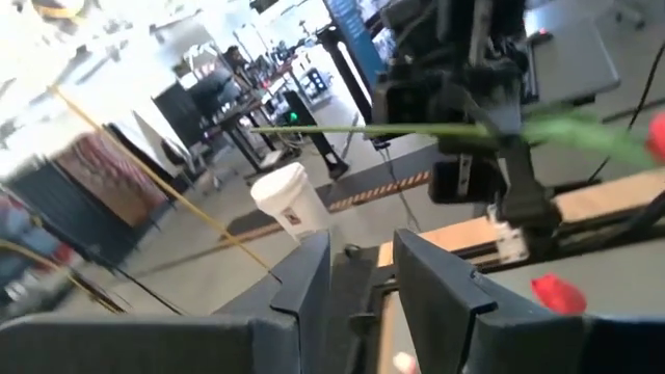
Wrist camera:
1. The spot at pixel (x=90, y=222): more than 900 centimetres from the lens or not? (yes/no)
no
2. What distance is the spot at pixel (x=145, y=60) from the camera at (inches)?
185.4 inches
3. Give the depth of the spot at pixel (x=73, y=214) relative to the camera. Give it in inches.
166.1 inches
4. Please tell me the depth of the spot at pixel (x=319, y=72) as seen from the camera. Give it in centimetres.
520.0 centimetres
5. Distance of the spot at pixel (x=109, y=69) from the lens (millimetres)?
4540 millimetres
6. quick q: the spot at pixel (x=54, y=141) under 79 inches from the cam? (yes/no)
no
